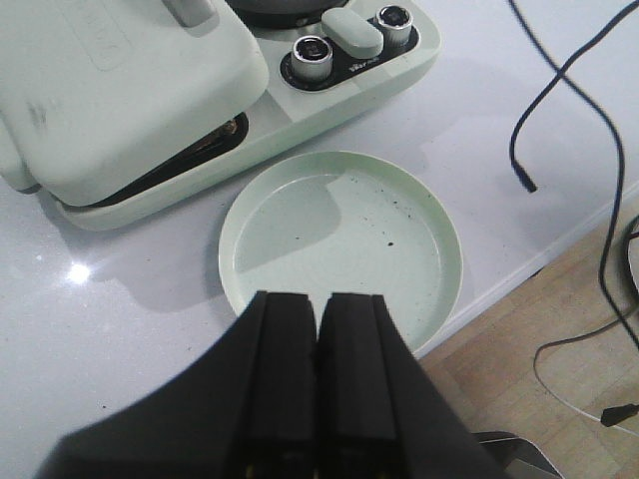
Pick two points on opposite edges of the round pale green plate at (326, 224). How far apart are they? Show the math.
Real size ≈ 18.5 cm
Opposite edges: (225, 218), (462, 268)
Apparent size = √((462 - 225)² + (268 - 218)²) = 242 px
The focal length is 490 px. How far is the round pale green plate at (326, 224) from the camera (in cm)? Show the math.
Distance = focal length · real size / apparent size = 490 · 18.5 / 242 = 37.5 cm
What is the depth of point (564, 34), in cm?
53.7
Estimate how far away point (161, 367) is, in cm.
34.1
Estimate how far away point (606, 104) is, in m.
0.490
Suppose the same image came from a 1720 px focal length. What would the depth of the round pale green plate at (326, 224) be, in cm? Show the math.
Distance = focal length · real size / apparent size = 1720 · 18.5 / 242 = 131.5 cm
